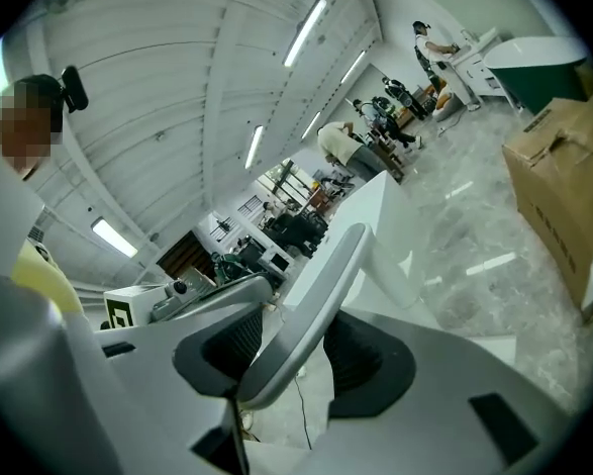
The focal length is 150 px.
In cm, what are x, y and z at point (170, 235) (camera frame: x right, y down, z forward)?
(-285.4, -1.2, 287.4)

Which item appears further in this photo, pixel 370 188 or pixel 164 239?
pixel 164 239

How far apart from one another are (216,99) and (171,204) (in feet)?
7.103

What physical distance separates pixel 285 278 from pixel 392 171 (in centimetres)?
312.5

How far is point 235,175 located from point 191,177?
65.70 inches

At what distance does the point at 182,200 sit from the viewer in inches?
108.32

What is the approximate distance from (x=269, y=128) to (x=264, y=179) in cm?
159.1

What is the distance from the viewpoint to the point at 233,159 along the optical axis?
10.832 ft

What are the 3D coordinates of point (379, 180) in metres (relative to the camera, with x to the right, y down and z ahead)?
(0.809, -0.549, 1.335)

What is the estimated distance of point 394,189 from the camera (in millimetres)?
1233

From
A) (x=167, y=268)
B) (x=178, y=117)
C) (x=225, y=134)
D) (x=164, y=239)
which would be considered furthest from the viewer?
(x=167, y=268)

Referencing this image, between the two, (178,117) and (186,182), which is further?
(186,182)

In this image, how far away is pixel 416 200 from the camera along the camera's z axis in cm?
151.2

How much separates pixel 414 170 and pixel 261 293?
9.252ft

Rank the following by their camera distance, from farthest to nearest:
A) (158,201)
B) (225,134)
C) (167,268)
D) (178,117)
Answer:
(167,268), (225,134), (158,201), (178,117)

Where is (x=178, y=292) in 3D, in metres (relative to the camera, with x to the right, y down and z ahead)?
(-0.143, 0.068, 0.153)

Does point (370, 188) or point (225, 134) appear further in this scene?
point (225, 134)

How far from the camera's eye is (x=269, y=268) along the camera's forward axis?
3.559 meters

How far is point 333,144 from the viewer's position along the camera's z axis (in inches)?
82.23

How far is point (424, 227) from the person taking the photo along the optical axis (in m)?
1.182

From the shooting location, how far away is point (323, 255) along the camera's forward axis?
1.266 meters

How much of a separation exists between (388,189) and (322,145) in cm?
155.0

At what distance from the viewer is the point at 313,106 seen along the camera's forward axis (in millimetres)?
3815
